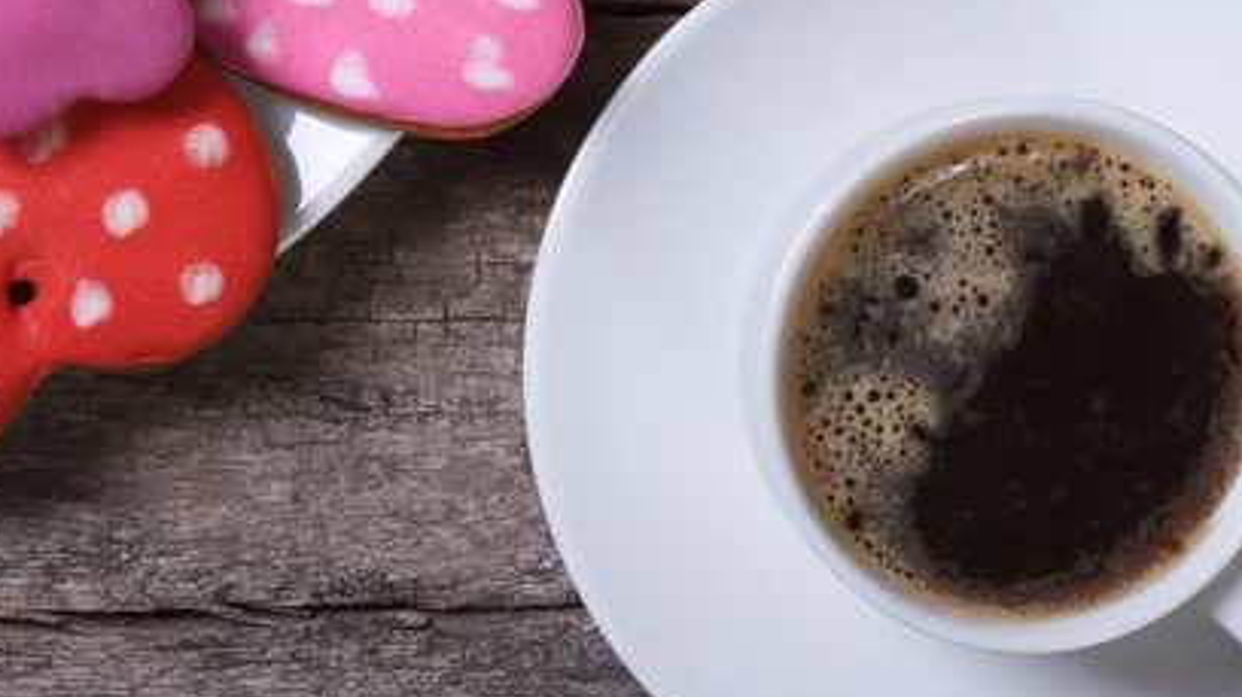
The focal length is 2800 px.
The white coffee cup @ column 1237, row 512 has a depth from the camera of 40.0 centimeters.
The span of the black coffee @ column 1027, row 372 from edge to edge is 6.8 centimeters.
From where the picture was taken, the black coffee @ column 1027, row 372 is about 40.7 centimeters away.
